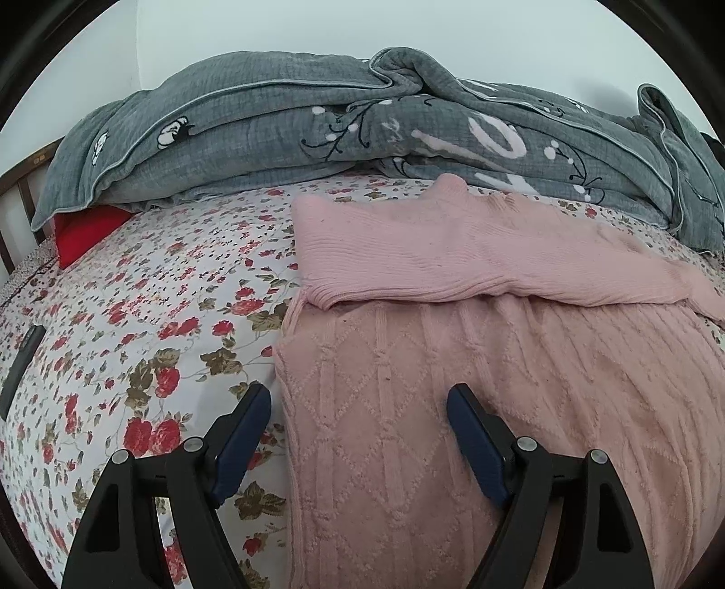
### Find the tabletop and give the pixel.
tabletop not found

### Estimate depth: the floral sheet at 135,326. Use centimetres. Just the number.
16.9

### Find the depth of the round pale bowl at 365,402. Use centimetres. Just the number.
no round pale bowl visible

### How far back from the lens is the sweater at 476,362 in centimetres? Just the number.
11.8

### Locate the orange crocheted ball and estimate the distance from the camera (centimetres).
no orange crocheted ball in this image

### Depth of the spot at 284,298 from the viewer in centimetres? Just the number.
18.1

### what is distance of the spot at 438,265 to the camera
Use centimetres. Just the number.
16.4

